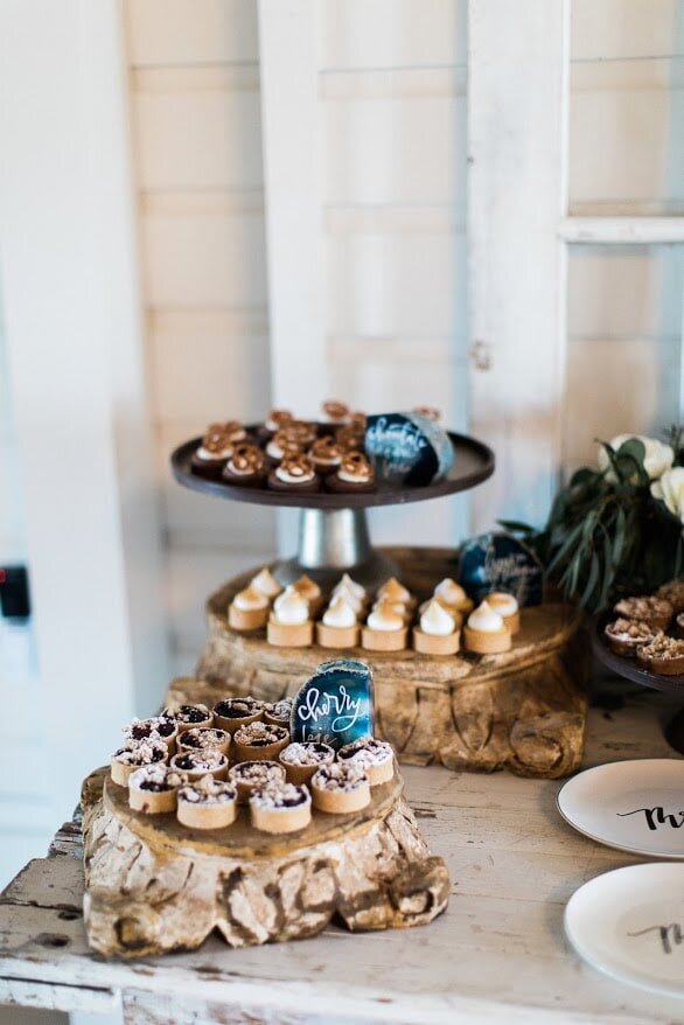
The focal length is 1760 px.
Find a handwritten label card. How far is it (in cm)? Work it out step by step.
Position in the image: (334, 704)
Edge pixels: (305, 740), (367, 664)
Span in the image = sqrt((367 - 305)**2 + (740 - 664)**2) = 98 px
True span ~ 8.1 cm
Distance from the camera = focal length * true span / span in the image = 1760 * 8.1 / 98 = 145.5 cm
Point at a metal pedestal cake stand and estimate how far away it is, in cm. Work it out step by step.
Position in the image: (341, 513)
Edge pixels: (180, 482), (490, 475)
Span in the image = sqrt((490 - 180)**2 + (482 - 475)**2) = 310 px
True span ~ 30.5 cm
Distance from the camera = focal length * true span / span in the image = 1760 * 30.5 / 310 = 173.2 cm
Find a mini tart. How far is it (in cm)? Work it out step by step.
Position in the image: (207, 803)
Edge pixels: (178, 808), (236, 800)
Span in the image = sqrt((236 - 178)**2 + (808 - 800)**2) = 59 px
True span ~ 4.6 cm
Distance from the camera = focal length * true span / span in the image = 1760 * 4.6 / 59 = 137.2 cm
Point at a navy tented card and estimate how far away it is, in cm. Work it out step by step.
Position in the image: (407, 448)
Edge pixels: (365, 433), (452, 462)
Span in the image = sqrt((452 - 365)**2 + (462 - 433)**2) = 92 px
True span ~ 8.5 cm
Distance from the camera = focal length * true span / span in the image = 1760 * 8.5 / 92 = 162.6 cm
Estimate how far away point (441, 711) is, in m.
1.61
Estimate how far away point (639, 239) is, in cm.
174.4
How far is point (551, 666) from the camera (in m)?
1.66
